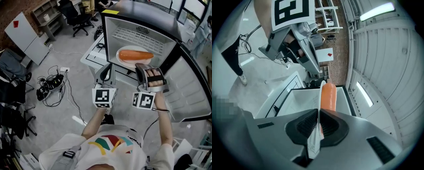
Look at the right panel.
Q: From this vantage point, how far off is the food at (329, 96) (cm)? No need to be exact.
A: approx. 13 centimetres
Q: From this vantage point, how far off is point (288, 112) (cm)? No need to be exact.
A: approx. 32 centimetres
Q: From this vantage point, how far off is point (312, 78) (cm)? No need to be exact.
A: approx. 322 centimetres
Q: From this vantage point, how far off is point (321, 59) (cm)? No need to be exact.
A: approx. 202 centimetres
